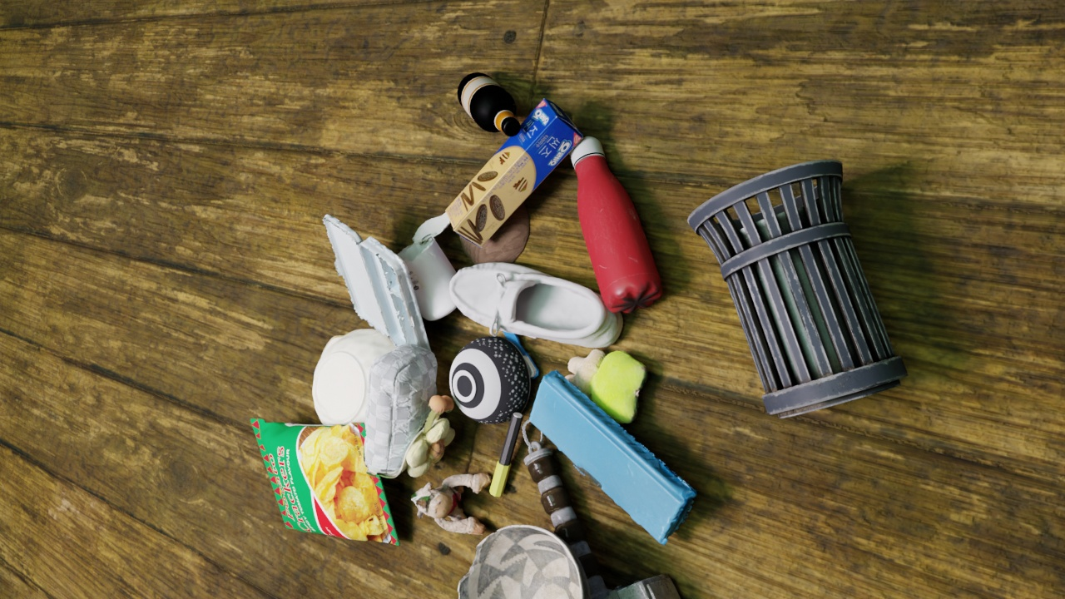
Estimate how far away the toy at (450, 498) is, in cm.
104.0
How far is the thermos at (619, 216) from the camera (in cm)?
96.0
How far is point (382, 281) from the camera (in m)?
1.083
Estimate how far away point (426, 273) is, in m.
1.071
